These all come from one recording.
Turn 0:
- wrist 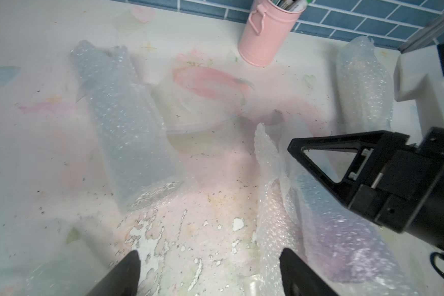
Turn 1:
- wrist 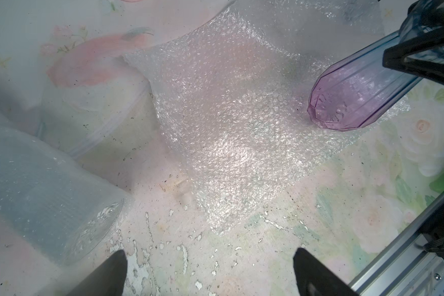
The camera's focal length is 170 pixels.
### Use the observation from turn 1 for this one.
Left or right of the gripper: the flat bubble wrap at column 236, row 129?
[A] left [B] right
B

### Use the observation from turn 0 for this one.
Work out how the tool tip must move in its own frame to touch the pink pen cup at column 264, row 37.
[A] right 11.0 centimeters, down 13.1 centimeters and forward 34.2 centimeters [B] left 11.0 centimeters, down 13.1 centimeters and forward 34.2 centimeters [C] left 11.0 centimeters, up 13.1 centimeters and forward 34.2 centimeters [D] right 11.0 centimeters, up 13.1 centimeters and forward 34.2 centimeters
D

